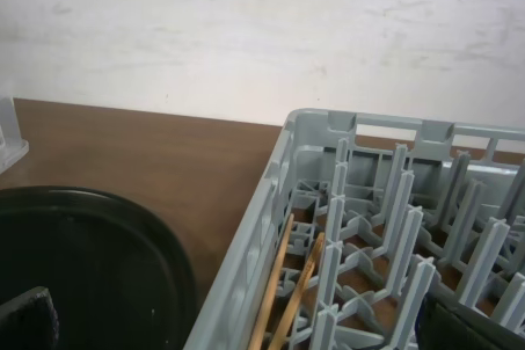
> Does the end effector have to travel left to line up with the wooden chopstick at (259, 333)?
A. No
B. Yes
A.
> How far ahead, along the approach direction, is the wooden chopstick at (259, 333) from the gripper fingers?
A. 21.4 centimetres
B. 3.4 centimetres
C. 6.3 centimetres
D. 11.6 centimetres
D.
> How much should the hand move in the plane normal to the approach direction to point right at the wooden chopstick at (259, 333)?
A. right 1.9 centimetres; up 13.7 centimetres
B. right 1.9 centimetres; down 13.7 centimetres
B.
